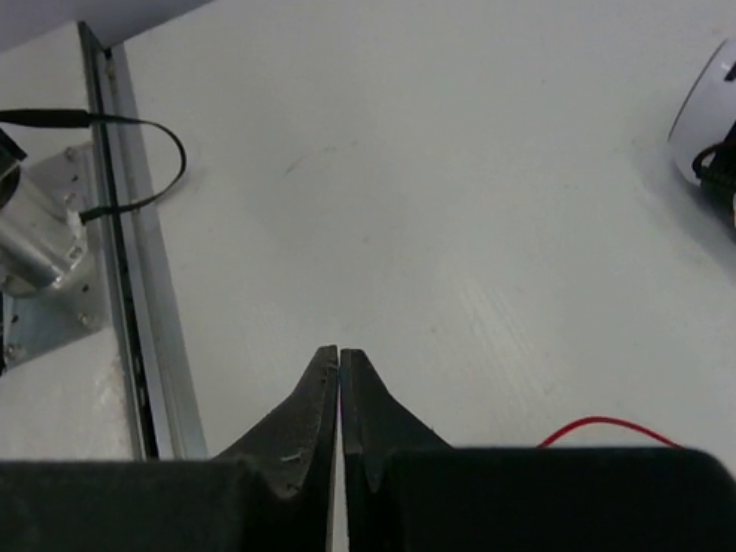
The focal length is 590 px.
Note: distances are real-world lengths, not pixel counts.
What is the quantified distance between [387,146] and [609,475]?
17.16 inches

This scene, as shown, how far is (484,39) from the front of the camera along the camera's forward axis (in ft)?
1.606

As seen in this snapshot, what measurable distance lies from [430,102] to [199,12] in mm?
293

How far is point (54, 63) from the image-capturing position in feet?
1.923

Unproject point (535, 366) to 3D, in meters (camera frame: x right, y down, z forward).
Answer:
(0.099, 0.053, 0.351)

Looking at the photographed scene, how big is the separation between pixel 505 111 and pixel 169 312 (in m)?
0.294

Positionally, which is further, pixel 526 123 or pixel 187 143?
pixel 187 143

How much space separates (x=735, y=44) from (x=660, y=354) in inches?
7.01

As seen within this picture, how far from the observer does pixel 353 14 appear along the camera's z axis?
542 millimetres

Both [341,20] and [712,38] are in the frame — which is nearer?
[712,38]

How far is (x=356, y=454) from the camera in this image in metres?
0.084

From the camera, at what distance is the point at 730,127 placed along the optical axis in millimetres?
315

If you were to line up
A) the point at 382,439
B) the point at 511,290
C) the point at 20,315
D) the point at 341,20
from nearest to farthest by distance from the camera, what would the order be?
the point at 382,439, the point at 511,290, the point at 20,315, the point at 341,20

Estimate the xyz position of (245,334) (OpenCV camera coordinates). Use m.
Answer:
(-0.085, 0.041, 0.402)

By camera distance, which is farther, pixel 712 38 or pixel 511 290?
pixel 712 38

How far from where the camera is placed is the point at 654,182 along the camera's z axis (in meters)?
0.394

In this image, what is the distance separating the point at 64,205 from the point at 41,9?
277 millimetres

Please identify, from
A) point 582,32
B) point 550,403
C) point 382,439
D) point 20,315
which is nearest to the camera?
point 382,439

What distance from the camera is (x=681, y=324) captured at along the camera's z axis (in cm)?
34.6

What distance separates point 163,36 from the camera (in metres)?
0.591

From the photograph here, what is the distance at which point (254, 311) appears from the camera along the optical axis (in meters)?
0.409

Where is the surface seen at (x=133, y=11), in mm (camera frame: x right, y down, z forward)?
(-256, -289, 623)

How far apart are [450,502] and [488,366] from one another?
334mm
